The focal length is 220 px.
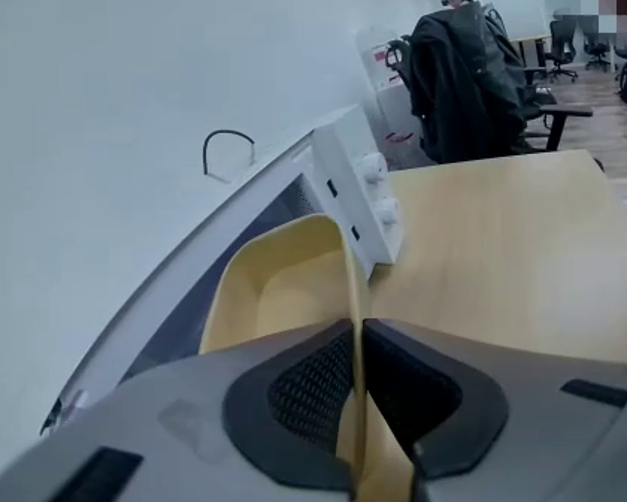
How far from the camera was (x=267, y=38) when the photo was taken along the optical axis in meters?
0.71

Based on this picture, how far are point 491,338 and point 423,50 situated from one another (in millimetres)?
793

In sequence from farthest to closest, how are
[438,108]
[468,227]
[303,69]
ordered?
[303,69], [438,108], [468,227]

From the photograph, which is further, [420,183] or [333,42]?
[333,42]

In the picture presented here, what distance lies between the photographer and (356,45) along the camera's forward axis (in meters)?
1.16

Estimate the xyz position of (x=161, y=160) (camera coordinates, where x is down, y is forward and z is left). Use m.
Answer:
(-0.239, 0.565, 0.442)

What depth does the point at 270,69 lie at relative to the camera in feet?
2.50

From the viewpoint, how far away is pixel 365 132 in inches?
10.10

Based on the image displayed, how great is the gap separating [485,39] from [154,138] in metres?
1.06

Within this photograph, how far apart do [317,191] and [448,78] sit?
65.6cm

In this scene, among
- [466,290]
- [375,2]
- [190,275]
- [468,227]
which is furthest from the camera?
[375,2]

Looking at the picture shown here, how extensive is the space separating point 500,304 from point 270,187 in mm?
300

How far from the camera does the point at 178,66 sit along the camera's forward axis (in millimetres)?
523

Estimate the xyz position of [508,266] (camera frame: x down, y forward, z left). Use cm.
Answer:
(3.2, 24.6, -26.5)

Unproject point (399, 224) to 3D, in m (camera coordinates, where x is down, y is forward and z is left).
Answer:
(-0.040, 0.346, -0.139)

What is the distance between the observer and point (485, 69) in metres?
0.41

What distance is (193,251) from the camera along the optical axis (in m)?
0.16

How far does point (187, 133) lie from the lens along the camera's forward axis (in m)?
0.60

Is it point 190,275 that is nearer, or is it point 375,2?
point 190,275

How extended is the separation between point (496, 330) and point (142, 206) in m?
0.78

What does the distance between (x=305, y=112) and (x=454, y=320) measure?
3.357 feet

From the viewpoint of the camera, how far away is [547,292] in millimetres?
194

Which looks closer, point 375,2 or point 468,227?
point 468,227
